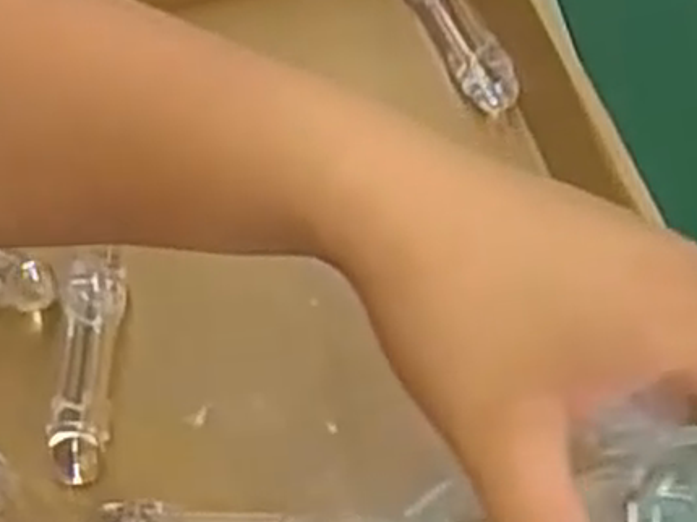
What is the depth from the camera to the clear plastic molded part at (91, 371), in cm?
45.7
